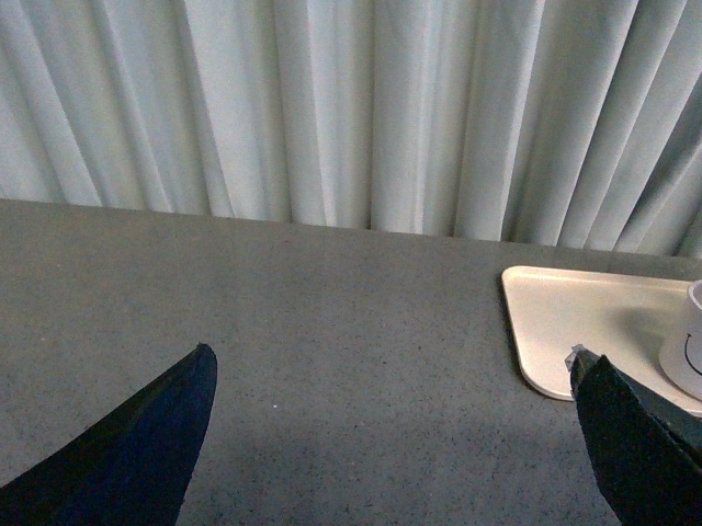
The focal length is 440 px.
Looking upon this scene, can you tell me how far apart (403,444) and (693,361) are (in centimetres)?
27.8

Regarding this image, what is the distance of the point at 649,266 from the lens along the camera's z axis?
24.30 inches

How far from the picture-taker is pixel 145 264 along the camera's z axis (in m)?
0.607

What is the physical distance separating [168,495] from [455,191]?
637 millimetres

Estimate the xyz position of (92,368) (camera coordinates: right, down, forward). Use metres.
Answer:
(-0.254, 0.098, 0.428)

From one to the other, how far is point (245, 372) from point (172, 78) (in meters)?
0.452

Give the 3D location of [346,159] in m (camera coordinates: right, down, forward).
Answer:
(-0.007, -0.169, 0.672)

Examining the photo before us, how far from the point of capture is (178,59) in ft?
1.981

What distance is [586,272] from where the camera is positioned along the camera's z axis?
57.5cm

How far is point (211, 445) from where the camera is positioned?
0.354 metres

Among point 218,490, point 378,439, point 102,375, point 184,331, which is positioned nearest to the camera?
point 218,490

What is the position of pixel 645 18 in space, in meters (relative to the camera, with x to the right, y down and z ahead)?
(0.318, -0.271, 0.468)

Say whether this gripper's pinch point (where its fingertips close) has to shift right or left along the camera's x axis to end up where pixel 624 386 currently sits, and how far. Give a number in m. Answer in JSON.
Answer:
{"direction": "right", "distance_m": 0.044}

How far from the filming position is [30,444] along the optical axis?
352 mm

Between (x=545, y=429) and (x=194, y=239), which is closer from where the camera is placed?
(x=545, y=429)

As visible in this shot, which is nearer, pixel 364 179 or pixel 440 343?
pixel 440 343

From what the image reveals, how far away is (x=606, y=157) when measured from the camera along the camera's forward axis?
56.3cm

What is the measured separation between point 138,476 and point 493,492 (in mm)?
318

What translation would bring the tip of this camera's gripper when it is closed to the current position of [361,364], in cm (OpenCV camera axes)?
(0.2, 7.4, 33.8)

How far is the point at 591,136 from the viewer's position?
0.557 m

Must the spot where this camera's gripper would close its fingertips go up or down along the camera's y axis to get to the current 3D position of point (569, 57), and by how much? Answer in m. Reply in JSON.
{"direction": "up", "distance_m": 0.278}

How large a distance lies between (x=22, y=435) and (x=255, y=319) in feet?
0.756

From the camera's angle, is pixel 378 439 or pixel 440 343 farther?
pixel 440 343

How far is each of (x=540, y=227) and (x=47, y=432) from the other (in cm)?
64.3

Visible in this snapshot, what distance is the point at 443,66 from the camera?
56.7cm

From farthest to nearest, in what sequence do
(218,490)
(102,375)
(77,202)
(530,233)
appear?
(77,202)
(530,233)
(102,375)
(218,490)

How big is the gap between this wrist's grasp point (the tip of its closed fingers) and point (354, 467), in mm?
272
